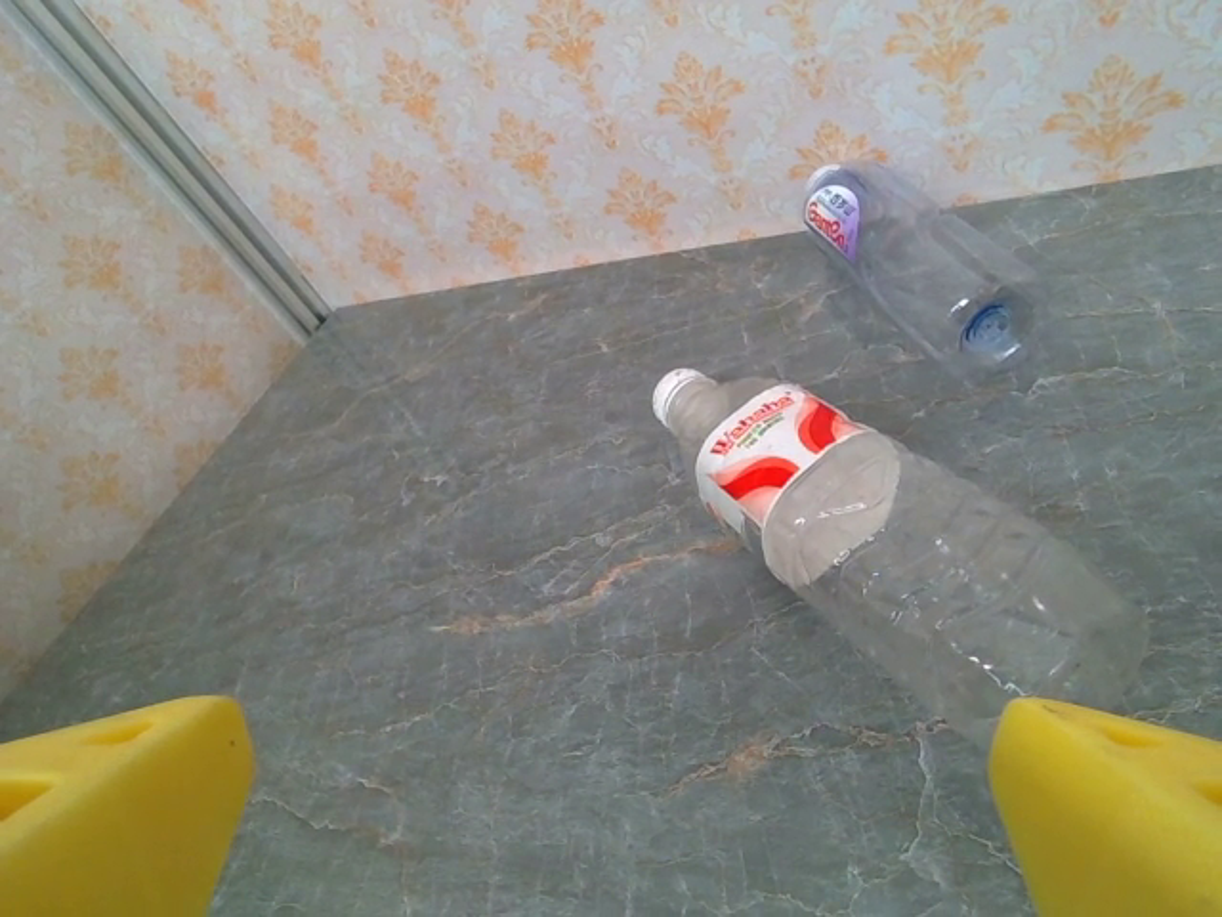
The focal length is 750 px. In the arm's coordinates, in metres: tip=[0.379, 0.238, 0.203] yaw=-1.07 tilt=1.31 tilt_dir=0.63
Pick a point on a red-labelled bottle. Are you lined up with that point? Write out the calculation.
Red-labelled bottle: at (869, 526)
Going straight down, the gripper lands: below the picture
Gap right in the picture ≈ 0.034 m
Gap up in the picture ≈ 0.123 m
Picture right, in the arm's axes = (cos(yaw), sin(yaw)) = (cos(-1.07), sin(-1.07)) = (0.480, -0.877)
Picture up, in the arm's axes = (-sin(yaw), cos(yaw)) = (0.877, 0.480)
Move = gap right × picture right + gap up × picture up = 0.034 × (0.480, -0.877) + 0.123 × (0.877, 0.480) = (0.124, 0.029) m
Goal = tip + move = (0.379, 0.238) + (0.124, 0.029) = (0.503, 0.267) m
Distance to move = √(0.124² + 0.029²) = 0.127 m
Lined up (within 0.02 m)? 0.127 ≥ 0.02, so no
